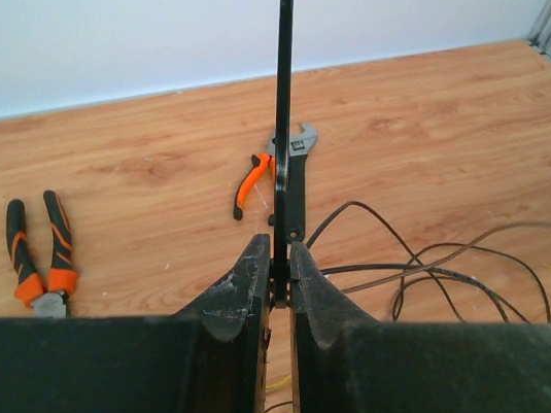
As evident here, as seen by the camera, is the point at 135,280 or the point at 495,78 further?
the point at 495,78

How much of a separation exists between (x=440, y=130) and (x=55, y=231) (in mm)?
498

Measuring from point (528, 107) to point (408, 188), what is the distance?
0.28 metres

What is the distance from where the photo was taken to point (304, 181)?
1.588ft

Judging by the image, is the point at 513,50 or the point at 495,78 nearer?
the point at 495,78

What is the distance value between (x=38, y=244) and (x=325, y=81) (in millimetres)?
451

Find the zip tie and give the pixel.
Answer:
[285, 71]

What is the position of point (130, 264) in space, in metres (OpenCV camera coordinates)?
(-0.150, 0.059, 0.417)

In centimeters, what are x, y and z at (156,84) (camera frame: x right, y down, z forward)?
(-18.1, -18.4, 60.6)

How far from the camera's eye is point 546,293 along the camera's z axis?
15.92 inches

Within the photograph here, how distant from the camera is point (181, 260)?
42.2 centimetres

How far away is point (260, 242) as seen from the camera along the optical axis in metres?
0.14

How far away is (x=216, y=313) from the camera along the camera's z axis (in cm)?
8.1

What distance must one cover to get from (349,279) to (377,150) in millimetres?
199

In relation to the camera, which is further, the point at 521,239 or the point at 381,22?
the point at 381,22

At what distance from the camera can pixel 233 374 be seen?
6.2cm

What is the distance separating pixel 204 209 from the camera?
0.46 metres

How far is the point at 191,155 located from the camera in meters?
0.52
